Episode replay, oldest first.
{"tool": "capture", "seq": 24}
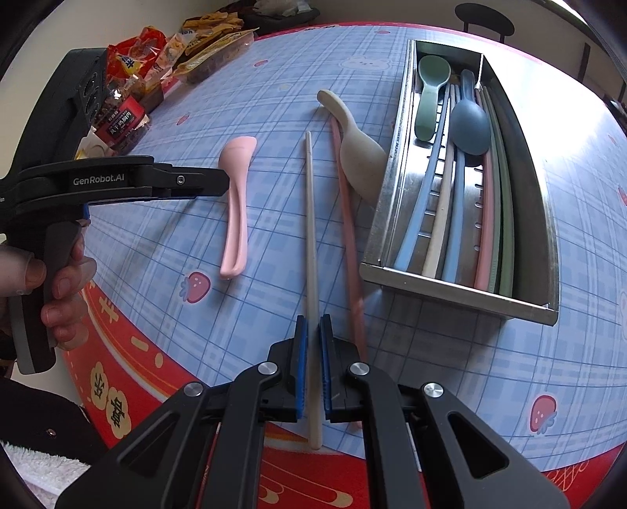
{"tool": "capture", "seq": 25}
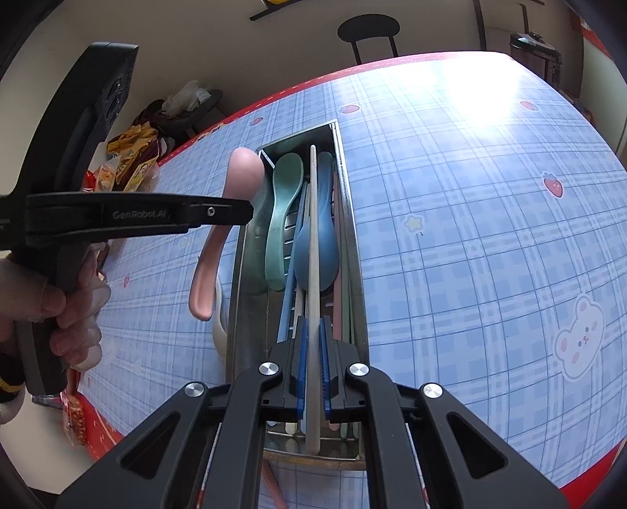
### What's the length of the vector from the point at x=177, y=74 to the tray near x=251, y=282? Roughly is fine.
I'd say 51 in.

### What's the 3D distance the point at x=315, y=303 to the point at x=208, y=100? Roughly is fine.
Just about 42 in.

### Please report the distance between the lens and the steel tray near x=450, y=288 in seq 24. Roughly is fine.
It's roughly 3 in from the lens.

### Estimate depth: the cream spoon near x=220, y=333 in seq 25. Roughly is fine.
It's roughly 7 in from the lens.

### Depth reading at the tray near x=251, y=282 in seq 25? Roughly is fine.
Somewhere near 7 in.

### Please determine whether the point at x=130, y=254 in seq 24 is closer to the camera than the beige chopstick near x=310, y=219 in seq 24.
no

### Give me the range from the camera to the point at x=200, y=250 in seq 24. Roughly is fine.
Depth: 7 in.

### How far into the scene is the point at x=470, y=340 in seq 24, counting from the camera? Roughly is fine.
Approximately 4 in.

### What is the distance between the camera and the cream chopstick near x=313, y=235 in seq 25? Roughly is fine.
Depth: 6 in.

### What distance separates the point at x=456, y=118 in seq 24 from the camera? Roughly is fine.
I'd say 5 in.

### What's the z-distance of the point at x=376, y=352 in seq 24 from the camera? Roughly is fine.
5 in from the camera.

